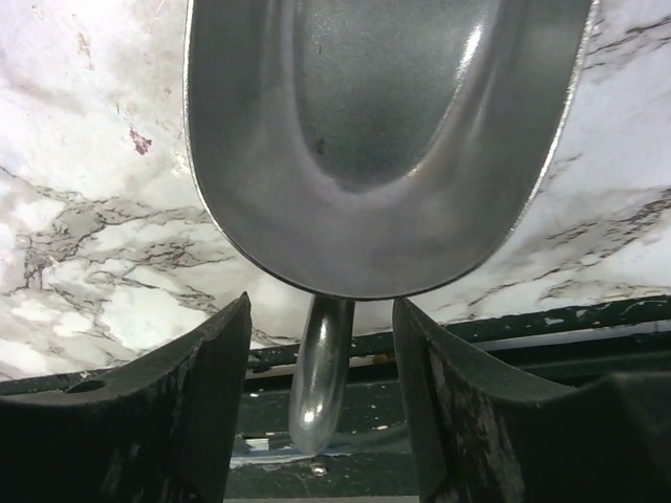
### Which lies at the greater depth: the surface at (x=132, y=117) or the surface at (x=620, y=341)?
The surface at (x=620, y=341).

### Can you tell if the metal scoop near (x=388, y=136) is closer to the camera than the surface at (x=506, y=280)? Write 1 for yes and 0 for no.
1

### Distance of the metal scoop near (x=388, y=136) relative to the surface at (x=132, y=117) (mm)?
Best guess: 84 millimetres.

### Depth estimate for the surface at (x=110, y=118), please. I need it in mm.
It's 135 millimetres away.

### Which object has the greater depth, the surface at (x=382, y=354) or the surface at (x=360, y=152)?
My answer is the surface at (x=382, y=354).

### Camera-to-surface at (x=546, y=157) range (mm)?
Maybe 89 millimetres.

